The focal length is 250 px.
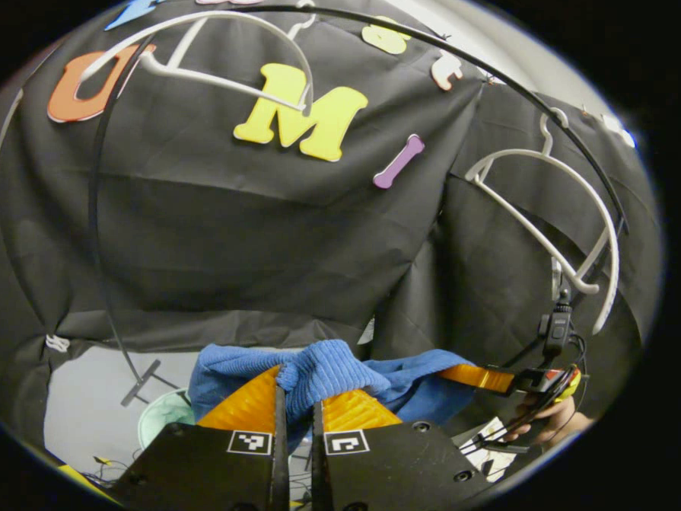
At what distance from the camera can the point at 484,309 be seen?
687 mm

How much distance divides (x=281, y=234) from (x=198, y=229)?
9.07 inches

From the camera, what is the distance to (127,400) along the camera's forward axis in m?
0.459

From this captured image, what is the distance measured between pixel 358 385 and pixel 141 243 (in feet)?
2.064

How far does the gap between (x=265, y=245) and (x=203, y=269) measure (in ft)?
0.645

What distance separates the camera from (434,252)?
35.55 inches

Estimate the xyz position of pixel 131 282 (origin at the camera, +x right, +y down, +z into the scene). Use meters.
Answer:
(-0.595, 0.085, 0.505)

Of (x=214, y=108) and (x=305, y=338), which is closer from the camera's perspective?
(x=214, y=108)

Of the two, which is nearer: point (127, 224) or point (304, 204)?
point (127, 224)

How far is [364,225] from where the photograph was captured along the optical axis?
79.6 centimetres

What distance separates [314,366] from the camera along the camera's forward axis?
115 mm

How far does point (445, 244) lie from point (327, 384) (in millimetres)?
862

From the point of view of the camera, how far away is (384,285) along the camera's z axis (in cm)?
98.4

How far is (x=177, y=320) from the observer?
71.0cm

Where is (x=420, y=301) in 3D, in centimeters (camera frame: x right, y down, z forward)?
(32.0, 20.2, 90.8)

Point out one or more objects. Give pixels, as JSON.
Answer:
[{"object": "hamper", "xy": [160, 413]}, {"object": "black rail", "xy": [513, 84]}]

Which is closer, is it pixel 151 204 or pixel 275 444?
pixel 275 444

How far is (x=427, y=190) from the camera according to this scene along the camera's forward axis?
0.826 meters
